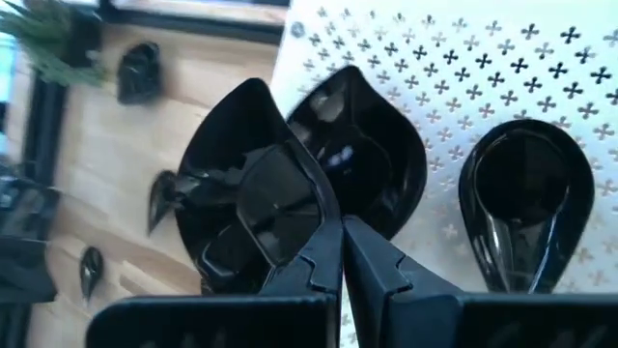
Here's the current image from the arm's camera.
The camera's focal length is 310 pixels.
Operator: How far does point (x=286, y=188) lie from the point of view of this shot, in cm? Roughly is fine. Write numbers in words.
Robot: thirteen centimetres
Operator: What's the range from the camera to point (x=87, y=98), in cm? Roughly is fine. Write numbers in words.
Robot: fifty-three centimetres
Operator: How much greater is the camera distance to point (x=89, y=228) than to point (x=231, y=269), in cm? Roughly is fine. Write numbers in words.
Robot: thirty-nine centimetres
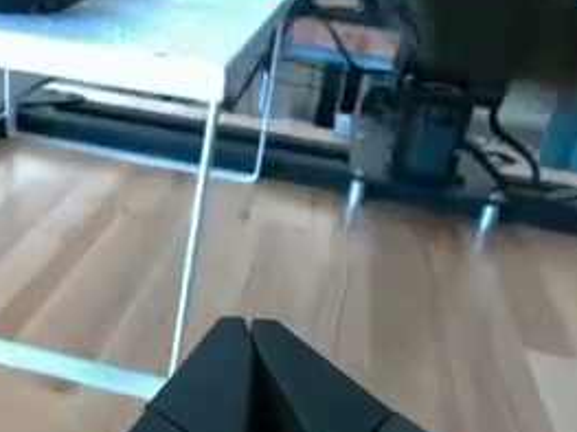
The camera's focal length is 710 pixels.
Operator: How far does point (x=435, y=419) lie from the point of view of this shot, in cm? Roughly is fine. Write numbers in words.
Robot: thirty-five centimetres
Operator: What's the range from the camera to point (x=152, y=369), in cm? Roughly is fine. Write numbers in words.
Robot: thirty-four centimetres
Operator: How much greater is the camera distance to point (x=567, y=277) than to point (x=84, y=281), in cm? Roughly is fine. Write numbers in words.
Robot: twelve centimetres
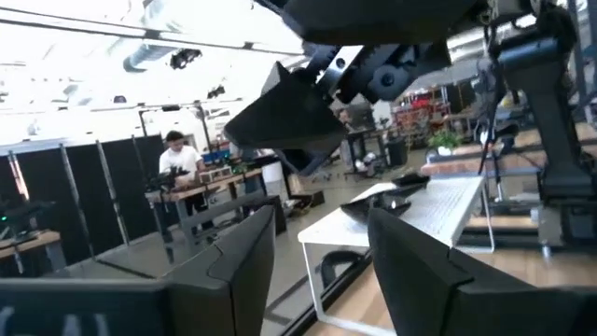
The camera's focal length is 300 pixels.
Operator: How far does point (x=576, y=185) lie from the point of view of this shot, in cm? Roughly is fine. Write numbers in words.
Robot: fifty centimetres
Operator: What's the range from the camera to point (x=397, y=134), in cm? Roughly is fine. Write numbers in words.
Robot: five hundred nine centimetres
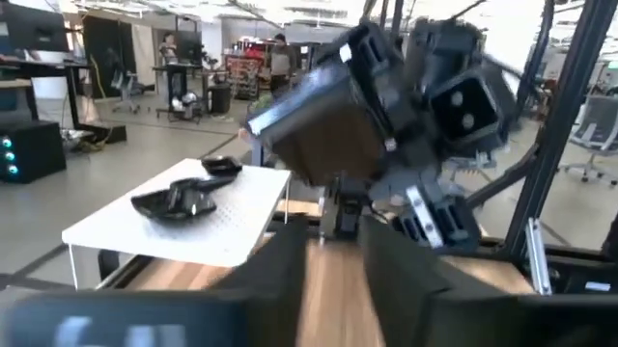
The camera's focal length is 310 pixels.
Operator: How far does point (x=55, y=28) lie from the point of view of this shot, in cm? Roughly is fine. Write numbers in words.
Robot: three hundred fifty centimetres
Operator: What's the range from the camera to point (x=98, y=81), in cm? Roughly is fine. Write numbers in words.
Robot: four hundred thirty-three centimetres
